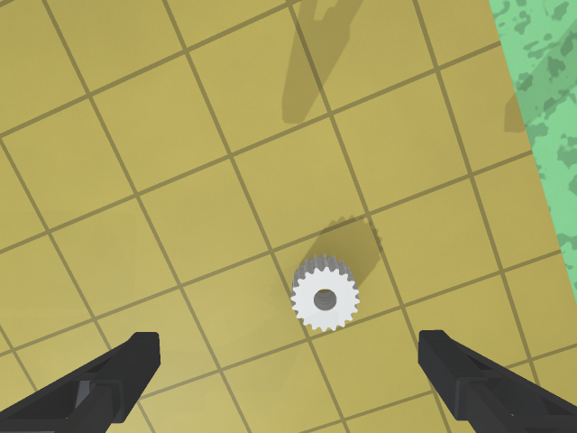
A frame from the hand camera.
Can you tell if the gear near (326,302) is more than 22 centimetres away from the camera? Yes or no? No
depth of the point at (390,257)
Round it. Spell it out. Sixteen centimetres
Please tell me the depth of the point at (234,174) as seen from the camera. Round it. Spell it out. Fifteen centimetres
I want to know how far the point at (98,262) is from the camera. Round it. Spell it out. Sixteen centimetres
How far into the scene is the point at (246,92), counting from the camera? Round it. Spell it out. Fifteen centimetres
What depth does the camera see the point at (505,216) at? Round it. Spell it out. Fifteen centimetres
